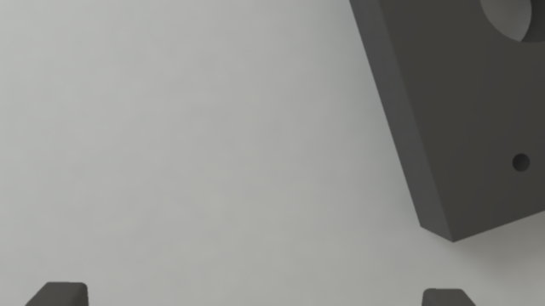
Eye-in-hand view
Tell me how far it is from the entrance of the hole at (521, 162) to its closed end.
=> 0.9 centimetres.
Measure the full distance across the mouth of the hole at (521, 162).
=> 0.8 centimetres.
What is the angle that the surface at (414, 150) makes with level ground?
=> 90°.
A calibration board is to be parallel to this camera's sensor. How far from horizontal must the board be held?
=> 4°.
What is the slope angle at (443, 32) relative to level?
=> 0°.
